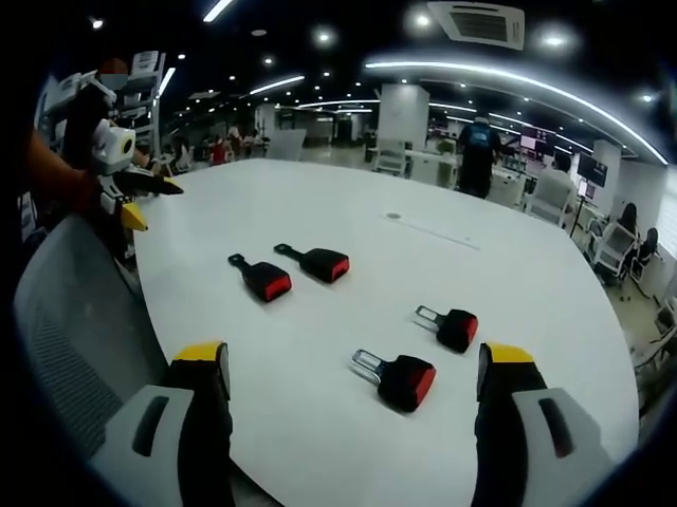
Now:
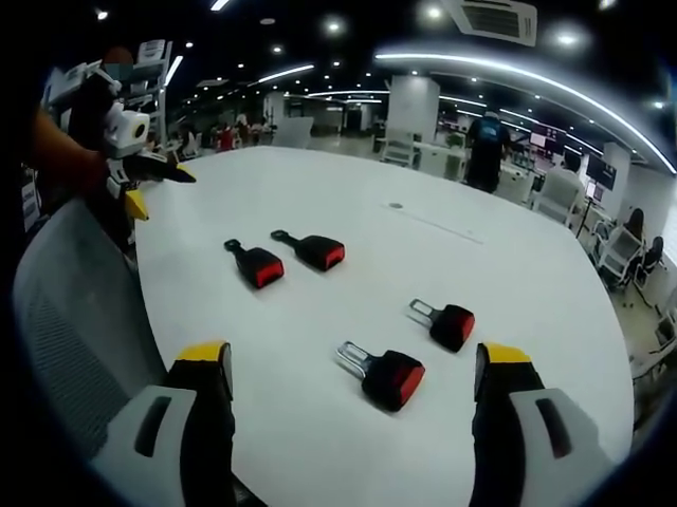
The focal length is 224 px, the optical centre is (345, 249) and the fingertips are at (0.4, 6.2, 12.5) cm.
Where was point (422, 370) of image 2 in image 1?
[434, 371]
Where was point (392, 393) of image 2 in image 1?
[408, 395]
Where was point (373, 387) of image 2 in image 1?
[388, 390]
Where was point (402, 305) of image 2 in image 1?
[408, 312]
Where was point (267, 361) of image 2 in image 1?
[281, 372]
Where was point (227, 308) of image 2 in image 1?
[237, 323]
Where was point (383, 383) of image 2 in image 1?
[398, 386]
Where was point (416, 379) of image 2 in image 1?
[428, 381]
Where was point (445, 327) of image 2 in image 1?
[451, 331]
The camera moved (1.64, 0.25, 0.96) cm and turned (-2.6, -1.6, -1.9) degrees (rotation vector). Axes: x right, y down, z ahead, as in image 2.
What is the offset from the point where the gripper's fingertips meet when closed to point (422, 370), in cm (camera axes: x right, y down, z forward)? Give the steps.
Match in image 1: (434, 371)
Lens distortion: too large to triangulate
Estimated depth ≈ 17.9 cm
Right of the camera ≈ 7.3 cm
Down from the camera ≈ 11.3 cm
Offset = (right, down, depth) - fingertips = (7.3, 11.3, 17.9) - (0.4, 6.2, 12.5) = (6.9, 5.1, 5.4) cm
Would closing now pinch that exact spot? no
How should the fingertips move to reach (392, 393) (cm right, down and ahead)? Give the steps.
Match in image 1: (408, 395)
Lens distortion: too large to triangulate
Estimated depth ≈ 16.1 cm
Right of the camera ≈ 4.1 cm
Down from the camera ≈ 12.4 cm
Offset = (right, down, depth) - fingertips = (4.1, 12.4, 16.1) - (0.4, 6.2, 12.5) = (3.7, 6.2, 3.6) cm
Would closing now pinch that exact spot? no
